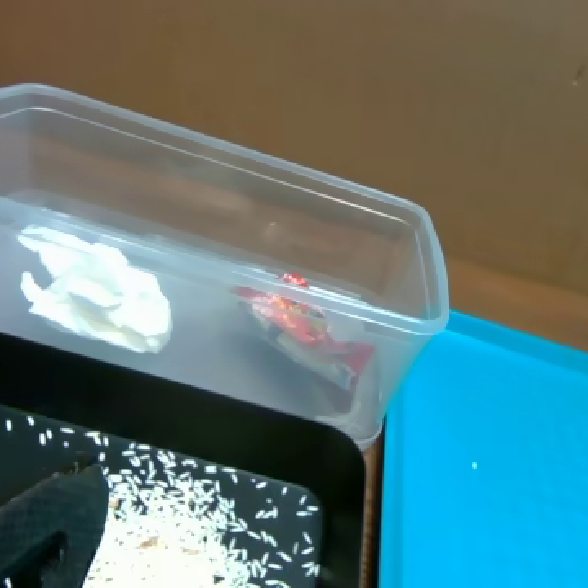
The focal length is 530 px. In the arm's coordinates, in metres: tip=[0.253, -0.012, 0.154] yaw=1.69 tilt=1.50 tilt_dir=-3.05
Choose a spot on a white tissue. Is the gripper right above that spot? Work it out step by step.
White tissue: at (105, 301)
Where the gripper would land: below the image
Gap right in the image ≈ -0.105 m
Gap up in the image ≈ 0.171 m
Image right, in the arm's axes = (cos(yaw), sin(yaw)) = (cos(1.69), sin(1.69)) = (-0.119, 0.993)
Image up, in the arm's axes = (-sin(yaw), cos(yaw)) = (-0.993, -0.119)
Move = gap right × image right + gap up × image up = -0.105 × (-0.119, 0.993) + 0.171 × (-0.993, -0.119) = (-0.157, -0.125) m
Goal = tip + move = (0.253, -0.012) + (-0.157, -0.125) = (0.096, -0.137) m
Distance to move = √((-0.157)² + (-0.125)²) = 0.201 m
Lined up (within 0.02 m)? 0.201 ≥ 0.02, so no
